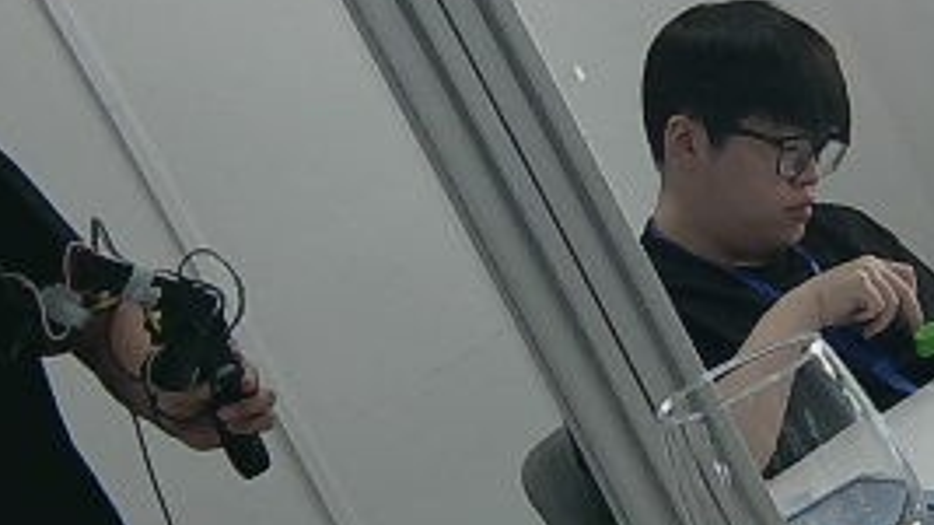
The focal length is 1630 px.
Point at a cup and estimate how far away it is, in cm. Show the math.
Location: (774, 432)
Endpoints: (683, 506), (888, 437)
Span in the image = √((888 − 683)² + (506 − 437)²) = 216 px
Real span ≈ 7.3 cm
Distance = focal length × real span / span in the image = 1630 × 7.3 / 216 = 55.1 cm
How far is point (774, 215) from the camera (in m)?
1.683
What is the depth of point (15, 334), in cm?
120.6
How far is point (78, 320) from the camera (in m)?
1.248
